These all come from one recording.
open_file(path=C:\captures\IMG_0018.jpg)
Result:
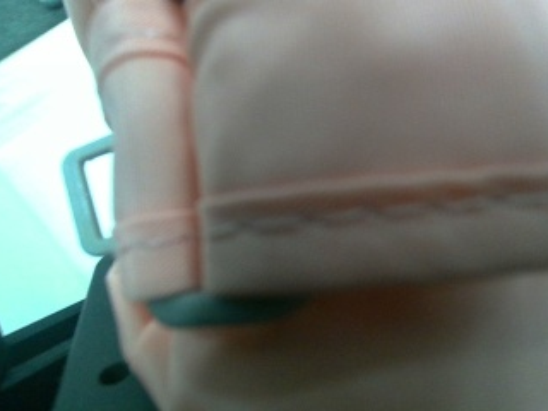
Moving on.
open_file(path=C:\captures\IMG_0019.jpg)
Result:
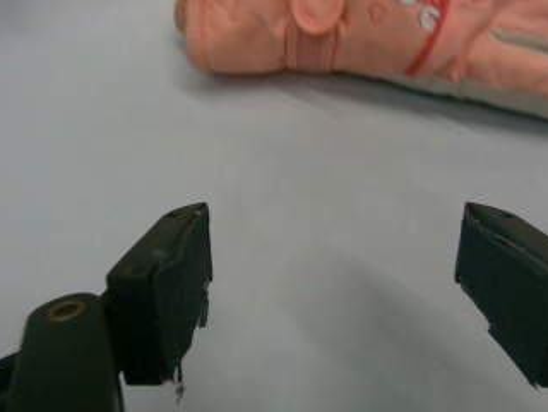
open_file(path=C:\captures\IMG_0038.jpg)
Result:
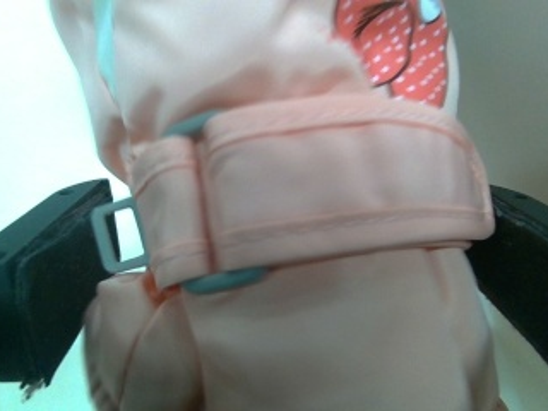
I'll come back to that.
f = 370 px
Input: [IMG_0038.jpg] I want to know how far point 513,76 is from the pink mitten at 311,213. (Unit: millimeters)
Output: 154
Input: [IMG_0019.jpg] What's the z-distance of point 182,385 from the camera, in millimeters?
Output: 120
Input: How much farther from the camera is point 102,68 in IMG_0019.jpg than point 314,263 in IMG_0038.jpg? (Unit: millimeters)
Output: 144
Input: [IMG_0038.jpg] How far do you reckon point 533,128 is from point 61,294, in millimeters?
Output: 183
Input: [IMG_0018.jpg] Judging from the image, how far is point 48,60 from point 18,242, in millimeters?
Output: 164
